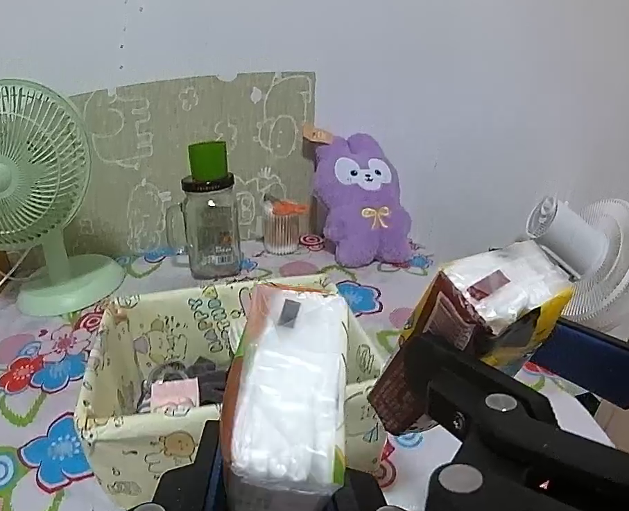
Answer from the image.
The real-world distance between the spot at pixel 79,508 and the spot at pixel 56,249 is approximately 402 mm.
Between the spot at pixel 219,332 and the spot at pixel 56,249, the one that comes first in depth is the spot at pixel 219,332.
The camera sees the spot at pixel 79,508 at a depth of 241 mm.
